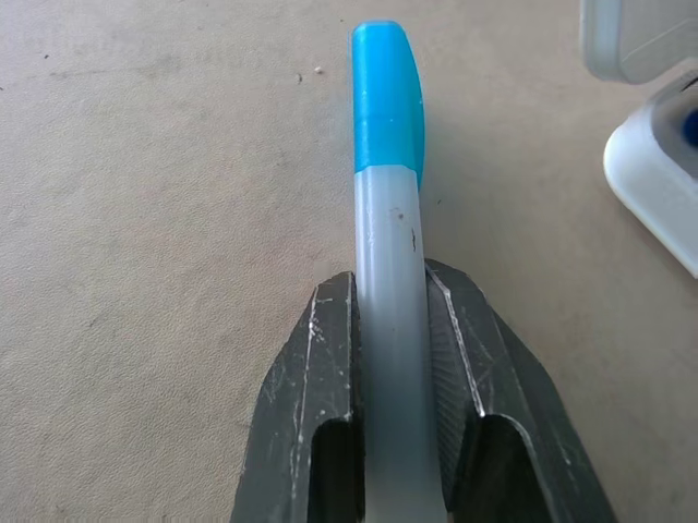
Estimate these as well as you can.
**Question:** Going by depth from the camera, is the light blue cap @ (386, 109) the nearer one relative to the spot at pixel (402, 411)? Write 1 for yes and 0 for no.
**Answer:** 0

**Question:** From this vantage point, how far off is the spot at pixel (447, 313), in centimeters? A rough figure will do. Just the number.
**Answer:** 7

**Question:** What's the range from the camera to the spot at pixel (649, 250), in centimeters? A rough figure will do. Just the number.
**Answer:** 11

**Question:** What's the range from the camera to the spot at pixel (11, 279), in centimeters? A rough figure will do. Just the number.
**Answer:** 10

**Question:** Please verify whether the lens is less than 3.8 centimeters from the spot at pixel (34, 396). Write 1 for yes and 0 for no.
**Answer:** 0

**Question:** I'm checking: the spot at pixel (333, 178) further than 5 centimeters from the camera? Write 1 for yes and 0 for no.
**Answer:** 1

